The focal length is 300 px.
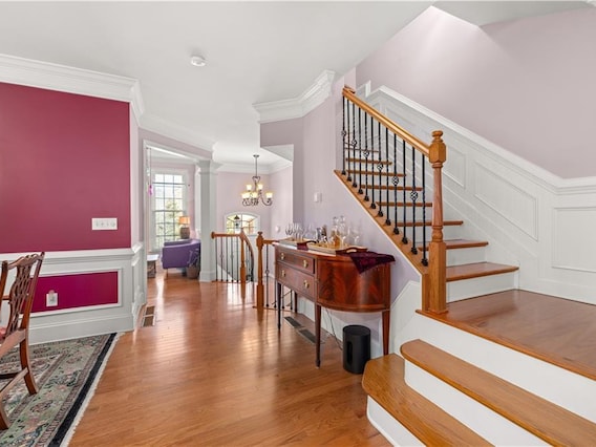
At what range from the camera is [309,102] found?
12.1 ft

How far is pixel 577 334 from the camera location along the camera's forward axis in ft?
5.15

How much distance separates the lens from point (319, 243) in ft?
9.61

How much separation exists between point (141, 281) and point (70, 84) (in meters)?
2.69

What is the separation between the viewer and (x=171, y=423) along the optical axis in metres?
1.86

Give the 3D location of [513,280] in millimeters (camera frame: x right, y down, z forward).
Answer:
(1866, 493, 2485)

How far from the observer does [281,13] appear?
2.22m

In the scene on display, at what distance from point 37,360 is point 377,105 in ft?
15.6

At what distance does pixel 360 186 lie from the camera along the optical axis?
9.34ft

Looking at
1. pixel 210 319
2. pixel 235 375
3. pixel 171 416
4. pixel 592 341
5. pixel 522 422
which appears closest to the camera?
pixel 522 422

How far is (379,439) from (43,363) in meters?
2.84

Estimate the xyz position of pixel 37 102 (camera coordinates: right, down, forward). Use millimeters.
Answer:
(-2610, -1218, 3108)

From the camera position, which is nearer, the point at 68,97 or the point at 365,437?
the point at 365,437

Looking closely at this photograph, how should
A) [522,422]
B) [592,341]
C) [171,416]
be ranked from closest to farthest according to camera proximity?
[522,422], [592,341], [171,416]

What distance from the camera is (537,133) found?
7.80 ft

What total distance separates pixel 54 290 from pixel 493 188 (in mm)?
4476

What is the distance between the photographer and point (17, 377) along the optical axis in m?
2.04

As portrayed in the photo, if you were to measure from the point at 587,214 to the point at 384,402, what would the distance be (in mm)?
2018

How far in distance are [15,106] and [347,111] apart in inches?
129

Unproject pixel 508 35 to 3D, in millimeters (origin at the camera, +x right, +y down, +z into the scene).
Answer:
(1876, -1675, 2563)

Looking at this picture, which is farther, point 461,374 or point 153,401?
point 153,401

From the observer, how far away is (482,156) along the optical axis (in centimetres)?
277

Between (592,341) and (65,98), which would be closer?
(592,341)
